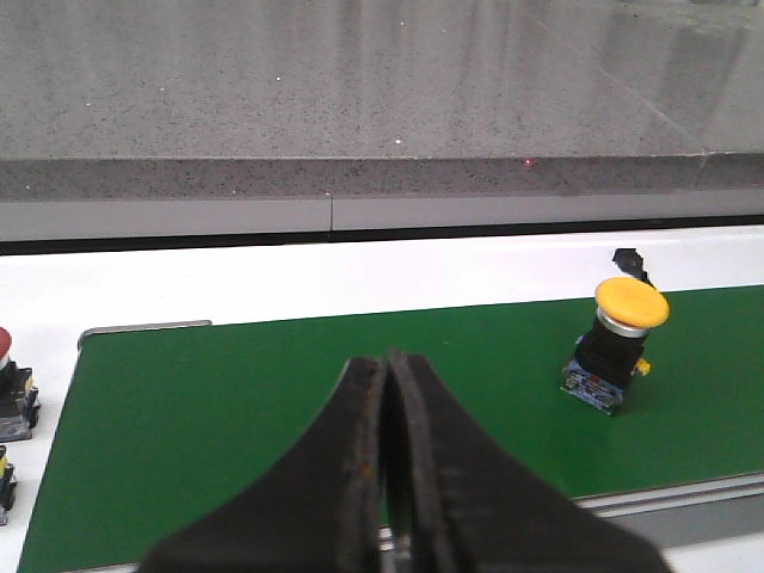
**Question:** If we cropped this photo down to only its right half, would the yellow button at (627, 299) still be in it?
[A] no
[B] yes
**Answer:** [B] yes

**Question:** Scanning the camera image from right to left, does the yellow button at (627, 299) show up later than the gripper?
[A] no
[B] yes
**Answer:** [A] no

